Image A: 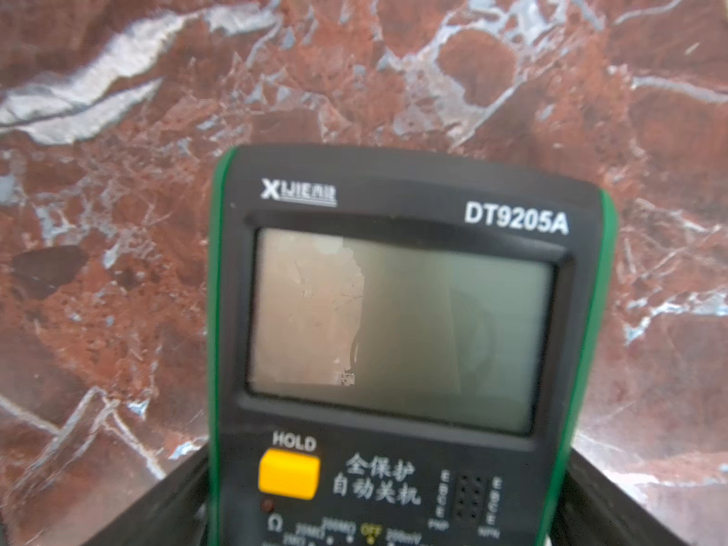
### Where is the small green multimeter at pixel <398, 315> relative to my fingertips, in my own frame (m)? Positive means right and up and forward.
[0.003, 0.051, -0.006]

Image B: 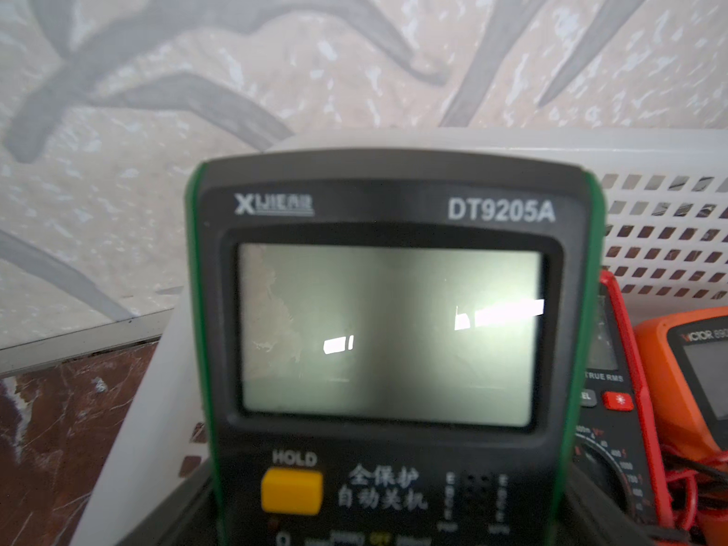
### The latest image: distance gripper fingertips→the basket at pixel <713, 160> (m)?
0.183

